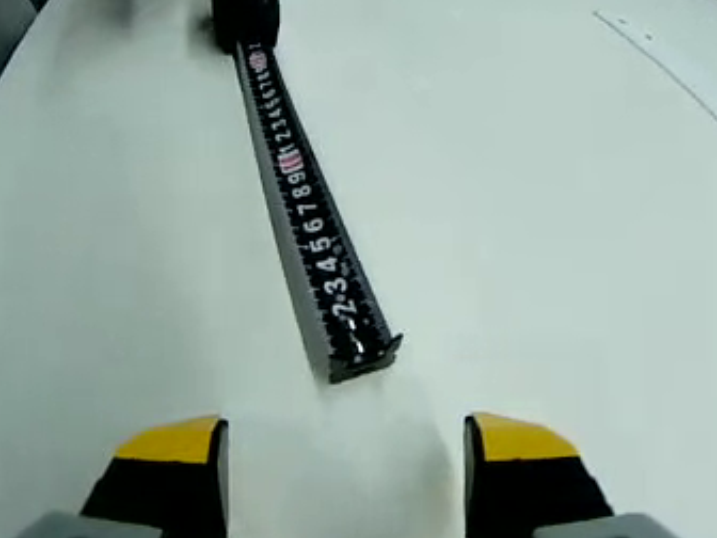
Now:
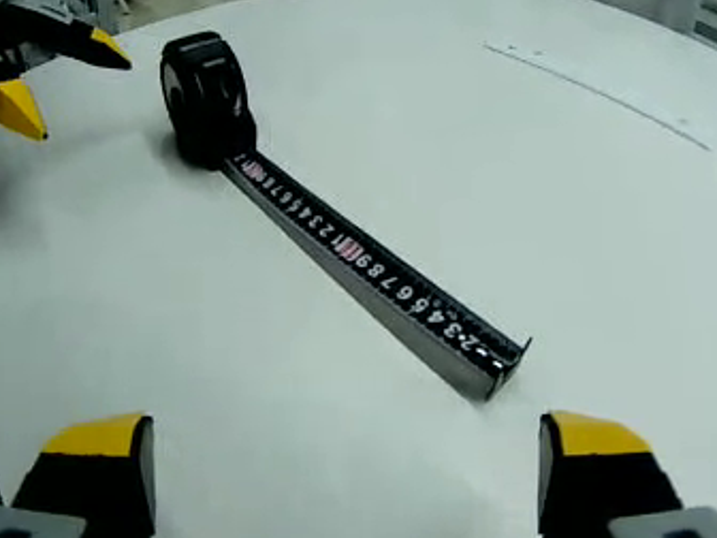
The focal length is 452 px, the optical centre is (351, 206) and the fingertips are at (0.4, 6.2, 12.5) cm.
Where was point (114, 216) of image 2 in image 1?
[122, 73]
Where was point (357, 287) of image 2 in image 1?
[275, 202]
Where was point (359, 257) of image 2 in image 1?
[294, 172]
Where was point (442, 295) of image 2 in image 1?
[346, 242]
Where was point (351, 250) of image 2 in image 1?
[291, 163]
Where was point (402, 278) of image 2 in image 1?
[319, 208]
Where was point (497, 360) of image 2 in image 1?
[360, 342]
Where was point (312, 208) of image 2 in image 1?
[283, 110]
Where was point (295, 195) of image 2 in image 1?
[277, 93]
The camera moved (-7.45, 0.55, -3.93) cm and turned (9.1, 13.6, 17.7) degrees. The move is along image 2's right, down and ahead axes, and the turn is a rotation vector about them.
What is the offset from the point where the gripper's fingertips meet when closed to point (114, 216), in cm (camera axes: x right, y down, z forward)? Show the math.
Same point in image 1: (122, 73)
Lens distortion: too large to triangulate
Depth ≈ 27.2 cm
Right of the camera ≈ -15.8 cm
Down from the camera ≈ 0.7 cm
From the fingertips = (right, down, depth) − fingertips = (-15.8, 0.7, 27.2) − (0.4, 6.2, 12.5) = (-16.2, -5.5, 14.7) cm
Is that point where the fingertips would close? no
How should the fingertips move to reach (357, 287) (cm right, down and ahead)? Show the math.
Same point in image 1: (275, 202)
Lens distortion: small
Without the rotation = (275, 202) rotated by (-9.1, -13.6, -17.7) degrees = (171, 319)
Shift in x = 171 − 357 = -186 px
Pixels from centre = 171 − 351 = -180 px
Depth = (focal length × move right − pixels from centre × move ahead) ÷ shift = (452 × (-7.45) − (-180) × (-3.93)) ÷ (-186) = (-3367.4 − 707.4) ÷ (-186) = -4074.8 ÷ (-186) = 21.9 cm
Right of the camera = (x − centre x) × depth ÷ focal length = (357 − 351) × 21.9 ÷ 452 = 0.3 cm
Down from the camera = (y − centre y) × depth ÷ focal length = (287 − 206) × 21.9 ÷ 452 = 3.9 cm
From the fingertips = (right, down, depth) − fingertips = (0.3, 3.9, 21.9) − (0.4, 6.2, 12.5) = (-0.1, -2.3, 9.4) cm
Is that point where the fingertips would close? no
